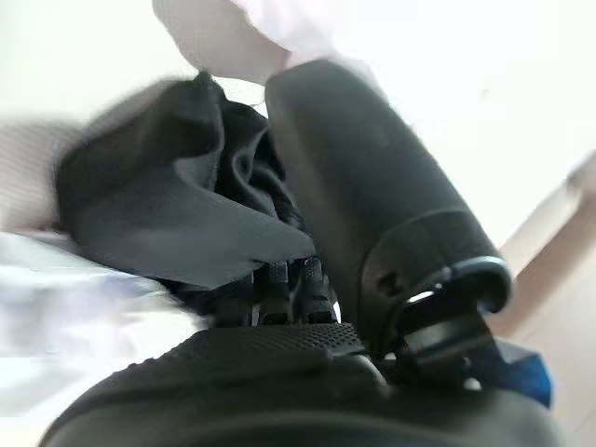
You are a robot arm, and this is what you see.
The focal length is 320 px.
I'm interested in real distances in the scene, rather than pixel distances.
The spot at pixel (208,61) and the spot at pixel (87,126) are 95 mm apart.
The spot at pixel (208,61) has a depth from the camera of 236 mm.
From the lens, the spot at pixel (87,126) is about 219 mm away.
